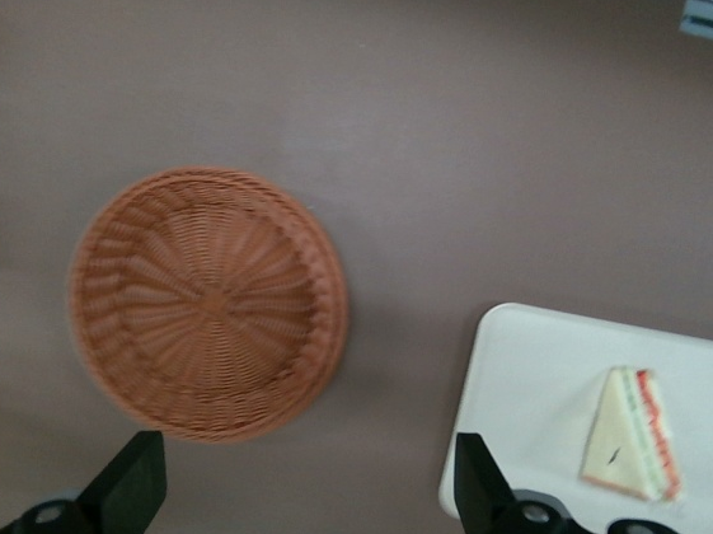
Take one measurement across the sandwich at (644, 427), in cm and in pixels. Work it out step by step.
Actual span ≈ 13.6 cm
Endpoints: (624, 494), (656, 387)
Span in pixels = sqrt((656 - 624)^2 + (494 - 387)^2) = 112 px
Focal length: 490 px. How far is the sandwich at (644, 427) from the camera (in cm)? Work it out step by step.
Distance = focal length * actual span / span in pixels = 490 * 13.6 / 112 = 59.5 cm
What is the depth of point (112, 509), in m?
0.12
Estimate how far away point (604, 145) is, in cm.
54.2
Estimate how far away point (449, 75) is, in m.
0.53
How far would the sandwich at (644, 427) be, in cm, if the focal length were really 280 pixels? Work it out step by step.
Distance = focal length * actual span / span in pixels = 280 * 13.6 / 112 = 34.0 cm
